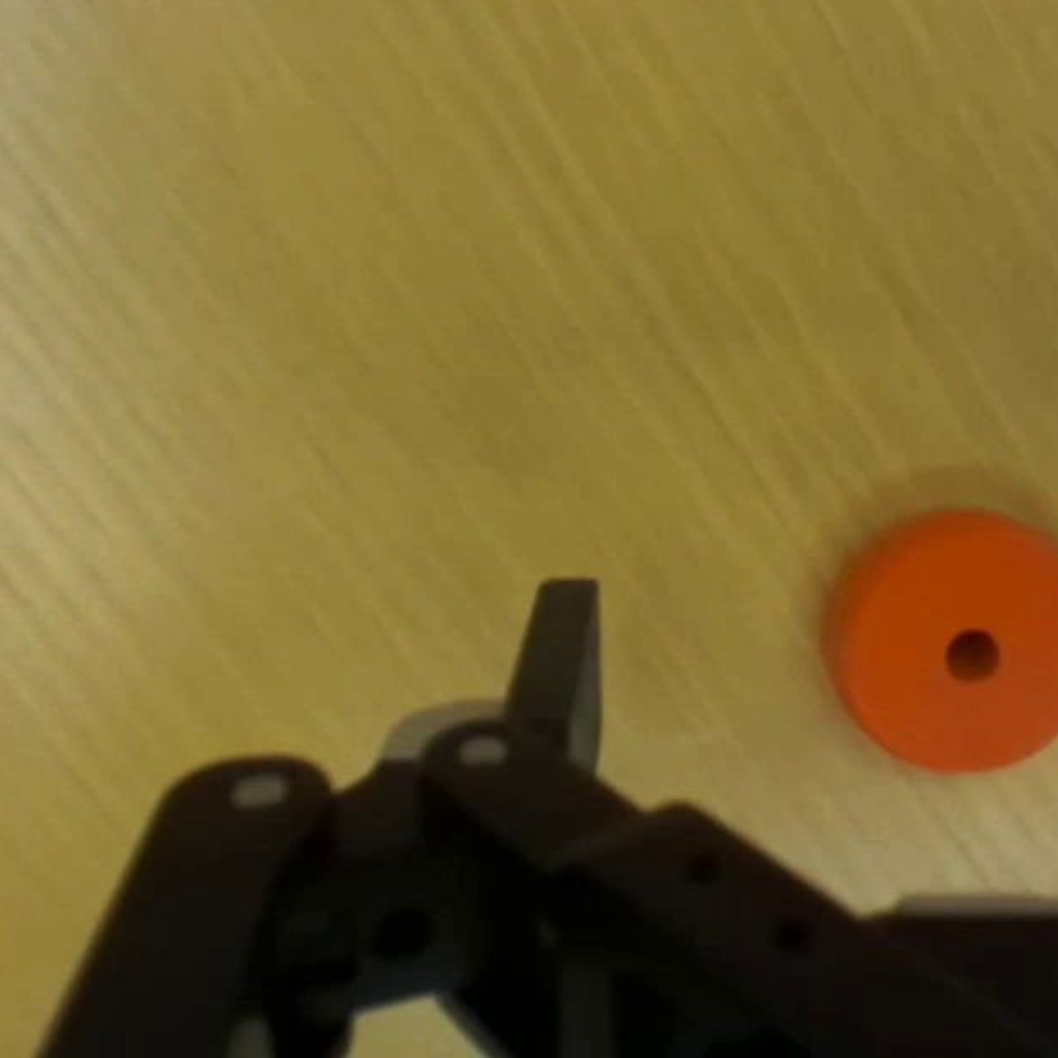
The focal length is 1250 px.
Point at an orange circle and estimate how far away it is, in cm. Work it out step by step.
Position in the image: (963, 607)
Opposite edges: (960, 510), (960, 772)
Apparent size = 772 - 510 = 262 px
Real size: about 3.8 cm
Depth = focal length * real size / apparent size = 1250 * 3.8 / 262 = 18.1 cm
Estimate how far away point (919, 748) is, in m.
0.175
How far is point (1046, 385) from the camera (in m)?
0.173
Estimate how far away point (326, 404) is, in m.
0.169
